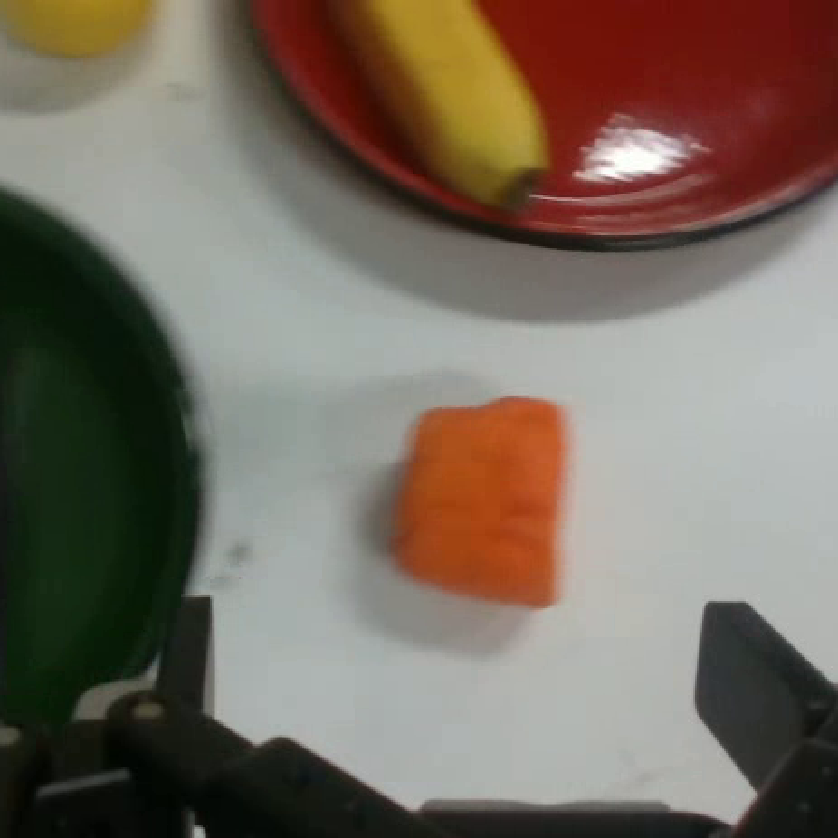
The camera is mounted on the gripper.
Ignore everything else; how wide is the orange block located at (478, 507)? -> 1.8 inches
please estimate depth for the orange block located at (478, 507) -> 12.6 inches
